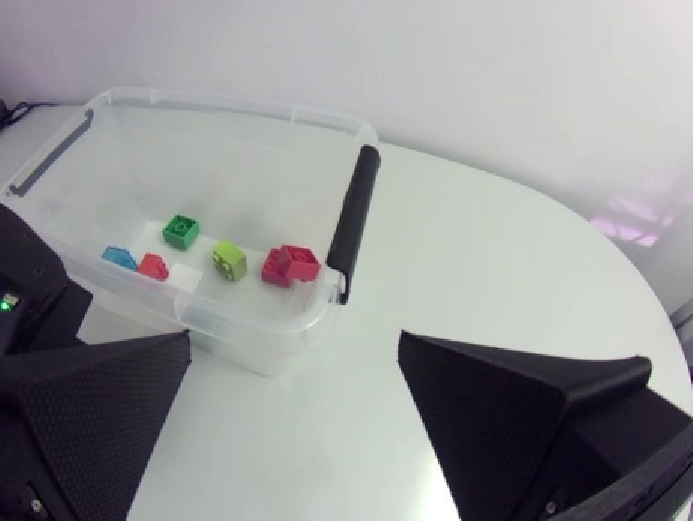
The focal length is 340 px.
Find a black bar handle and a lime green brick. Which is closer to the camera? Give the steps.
Black bar handle: pixel (347, 239), depth ≈ 18.2 cm
Lime green brick: pixel (227, 254), depth ≈ 34.7 cm
Compare the depths: 18.2 < 34.7
Answer: black bar handle
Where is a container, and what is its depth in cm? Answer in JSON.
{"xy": [260, 167], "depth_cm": 29.9}
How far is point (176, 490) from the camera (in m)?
0.236
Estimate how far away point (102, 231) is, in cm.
34.7
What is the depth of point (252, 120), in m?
0.263
